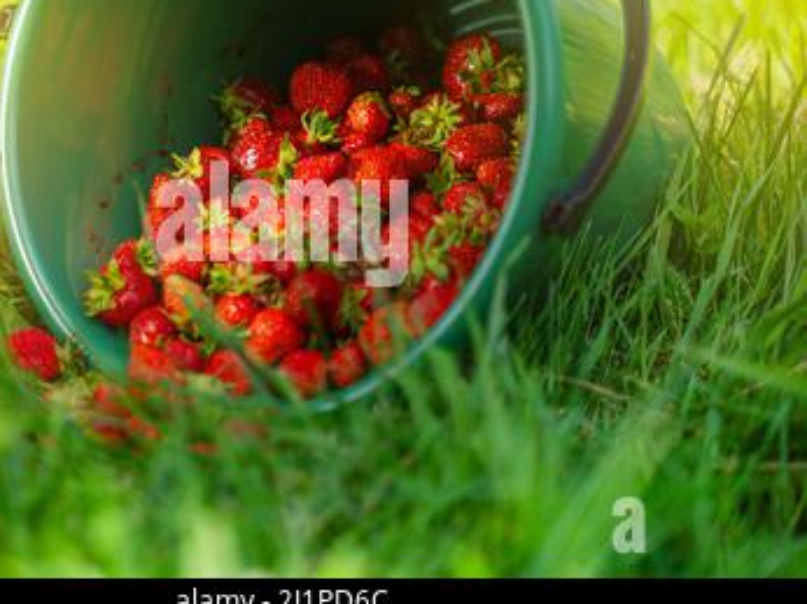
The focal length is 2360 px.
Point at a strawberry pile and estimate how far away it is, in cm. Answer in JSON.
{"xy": [320, 143], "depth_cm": 110.8}
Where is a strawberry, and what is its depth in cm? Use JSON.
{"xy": [120, 288], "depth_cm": 105.9}
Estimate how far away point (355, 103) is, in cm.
111.1
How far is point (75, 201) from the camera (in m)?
1.093
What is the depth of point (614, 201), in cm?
101.9
